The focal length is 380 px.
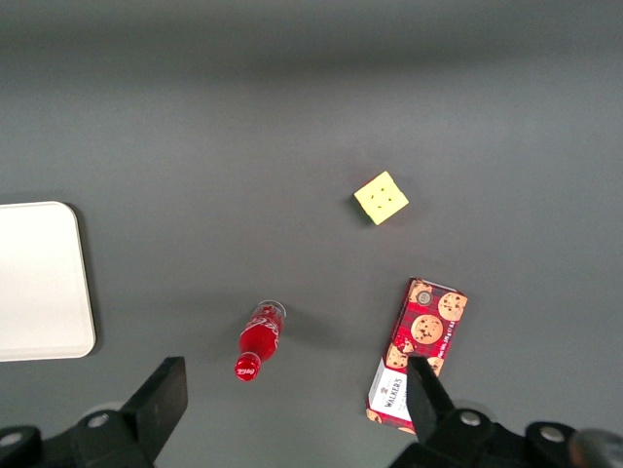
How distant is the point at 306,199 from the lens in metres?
0.598

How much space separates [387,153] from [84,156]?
1.603 ft

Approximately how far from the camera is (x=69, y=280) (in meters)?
0.628

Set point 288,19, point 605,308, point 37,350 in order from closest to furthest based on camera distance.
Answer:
1. point 288,19
2. point 605,308
3. point 37,350

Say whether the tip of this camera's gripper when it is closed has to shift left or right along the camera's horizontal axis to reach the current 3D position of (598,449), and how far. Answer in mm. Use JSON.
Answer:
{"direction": "right", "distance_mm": 83}

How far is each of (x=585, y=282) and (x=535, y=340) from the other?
12.2 cm

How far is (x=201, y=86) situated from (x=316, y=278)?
0.354m

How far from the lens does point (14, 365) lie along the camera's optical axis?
65.6 centimetres

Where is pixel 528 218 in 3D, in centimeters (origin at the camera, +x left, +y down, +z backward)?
(-33.4, -2.4, -58.8)

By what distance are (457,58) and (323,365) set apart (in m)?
0.531

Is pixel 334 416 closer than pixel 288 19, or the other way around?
pixel 288 19

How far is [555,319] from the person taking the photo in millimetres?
607

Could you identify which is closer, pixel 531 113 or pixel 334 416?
pixel 531 113

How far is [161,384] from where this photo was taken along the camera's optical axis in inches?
4.75

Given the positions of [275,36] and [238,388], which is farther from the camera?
[238,388]

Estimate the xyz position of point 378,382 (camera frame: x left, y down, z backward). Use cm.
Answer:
(-10.0, 23.9, -60.3)

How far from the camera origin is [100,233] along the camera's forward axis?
619 millimetres

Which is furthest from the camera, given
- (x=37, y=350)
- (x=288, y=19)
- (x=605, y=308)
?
(x=37, y=350)

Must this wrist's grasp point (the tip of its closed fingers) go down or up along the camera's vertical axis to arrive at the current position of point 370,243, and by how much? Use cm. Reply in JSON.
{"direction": "up", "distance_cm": 3.9}

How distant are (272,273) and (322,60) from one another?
1.121 ft

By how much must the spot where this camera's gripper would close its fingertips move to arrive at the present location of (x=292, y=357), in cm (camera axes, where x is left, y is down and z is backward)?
(3.0, 15.5, -47.9)

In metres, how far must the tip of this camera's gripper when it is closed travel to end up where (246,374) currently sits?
0.320

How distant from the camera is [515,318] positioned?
60.9cm

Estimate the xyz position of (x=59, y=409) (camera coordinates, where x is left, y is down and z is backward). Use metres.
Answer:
(0.458, 0.314, -0.663)

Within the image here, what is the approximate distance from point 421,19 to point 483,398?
616mm

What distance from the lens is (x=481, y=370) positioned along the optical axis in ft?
2.043

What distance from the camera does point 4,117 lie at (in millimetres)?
600
